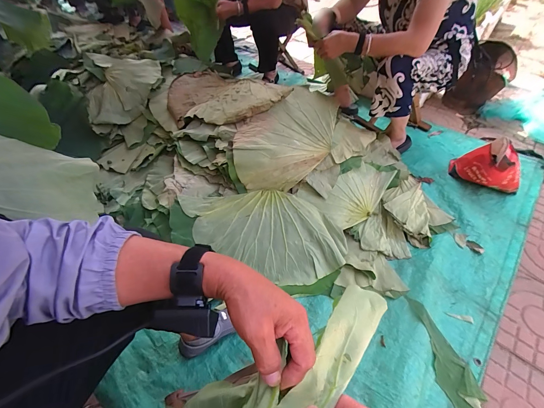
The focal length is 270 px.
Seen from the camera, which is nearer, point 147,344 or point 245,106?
point 147,344

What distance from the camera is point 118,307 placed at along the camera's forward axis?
32.0cm

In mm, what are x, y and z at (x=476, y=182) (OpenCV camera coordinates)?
(847, -90, 1124)

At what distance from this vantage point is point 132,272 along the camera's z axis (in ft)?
1.02

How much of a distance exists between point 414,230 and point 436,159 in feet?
1.66

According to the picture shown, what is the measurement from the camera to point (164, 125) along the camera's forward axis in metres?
1.28

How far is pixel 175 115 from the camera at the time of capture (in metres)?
1.26

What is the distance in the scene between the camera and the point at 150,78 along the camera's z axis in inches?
49.88

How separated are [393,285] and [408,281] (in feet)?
0.18

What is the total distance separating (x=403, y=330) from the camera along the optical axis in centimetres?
77.4

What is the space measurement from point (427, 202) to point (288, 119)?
0.64m

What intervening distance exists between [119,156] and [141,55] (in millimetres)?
577

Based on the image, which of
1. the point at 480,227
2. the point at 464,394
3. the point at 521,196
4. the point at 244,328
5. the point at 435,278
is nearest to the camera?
the point at 244,328

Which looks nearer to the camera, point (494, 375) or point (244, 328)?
point (244, 328)

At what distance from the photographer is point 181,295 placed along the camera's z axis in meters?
0.32

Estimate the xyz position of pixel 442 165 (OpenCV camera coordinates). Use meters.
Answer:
(0.790, -0.179, 1.260)

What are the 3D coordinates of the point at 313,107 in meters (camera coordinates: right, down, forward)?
(0.163, -0.376, 1.063)

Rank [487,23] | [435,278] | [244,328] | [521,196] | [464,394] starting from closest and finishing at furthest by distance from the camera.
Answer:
[244,328] → [464,394] → [435,278] → [521,196] → [487,23]

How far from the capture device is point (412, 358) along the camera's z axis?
2.354ft

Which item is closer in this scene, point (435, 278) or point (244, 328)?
point (244, 328)

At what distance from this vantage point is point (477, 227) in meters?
1.02

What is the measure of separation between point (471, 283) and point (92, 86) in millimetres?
1750

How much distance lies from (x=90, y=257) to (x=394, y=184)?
1036mm
